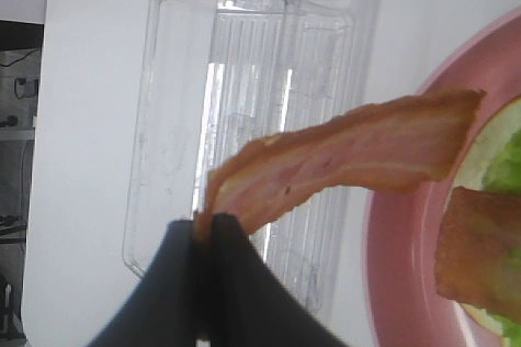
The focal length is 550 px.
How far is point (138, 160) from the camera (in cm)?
37.6
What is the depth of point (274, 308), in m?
0.081
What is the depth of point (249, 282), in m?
0.088
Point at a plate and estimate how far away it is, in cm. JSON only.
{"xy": [432, 346], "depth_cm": 22.9}
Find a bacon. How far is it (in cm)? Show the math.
Position in the image: (489, 260)
Edge pixels: (487, 310), (504, 193)
Size in the image = √((504 − 487)² + (310 − 193)²) = 118 px
True size ≈ 4.1 cm
Depth = focal length × true size / size in the image = 550 × 4.1 / 118 = 19.1 cm
